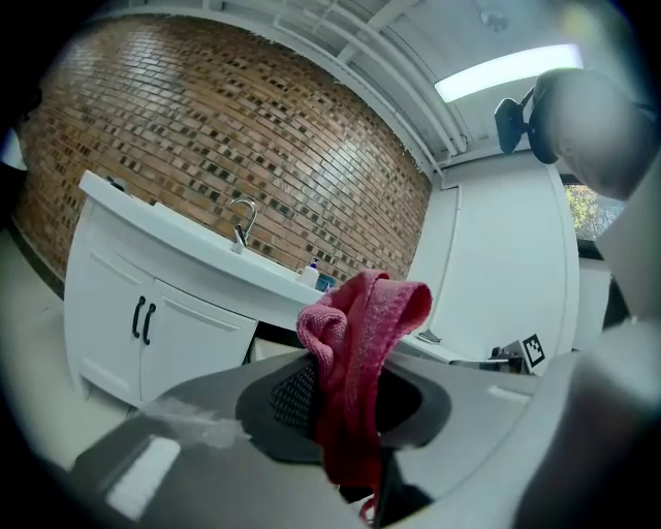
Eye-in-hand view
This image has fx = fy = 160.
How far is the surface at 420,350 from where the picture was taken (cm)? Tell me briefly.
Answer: Roughly 54.9 centimetres.
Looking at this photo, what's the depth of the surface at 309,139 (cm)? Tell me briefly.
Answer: Around 84.3 centimetres.
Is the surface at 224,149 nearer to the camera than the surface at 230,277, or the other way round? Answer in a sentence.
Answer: The surface at 230,277 is closest.
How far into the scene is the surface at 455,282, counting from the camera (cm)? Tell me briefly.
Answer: Maybe 102.6 centimetres.
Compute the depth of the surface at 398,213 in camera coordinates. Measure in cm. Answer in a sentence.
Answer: It's about 128.2 centimetres away.
